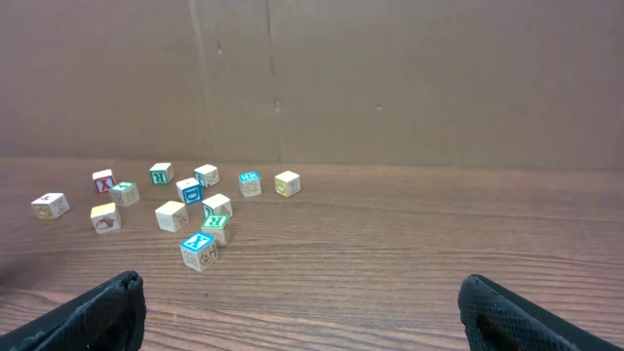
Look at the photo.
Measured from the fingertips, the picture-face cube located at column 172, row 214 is 38.8 centimetres away.
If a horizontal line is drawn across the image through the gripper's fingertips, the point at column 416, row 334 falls below it.
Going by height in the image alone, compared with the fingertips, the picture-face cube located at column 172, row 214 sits higher.
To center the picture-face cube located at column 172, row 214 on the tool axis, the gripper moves 19.0 centimetres left and 16.0 centimetres down.
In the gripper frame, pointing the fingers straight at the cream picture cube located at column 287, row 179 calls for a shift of 3.8 centimetres left and 15.1 centimetres down.
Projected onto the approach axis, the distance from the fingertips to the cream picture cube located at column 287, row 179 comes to 39.2 centimetres.
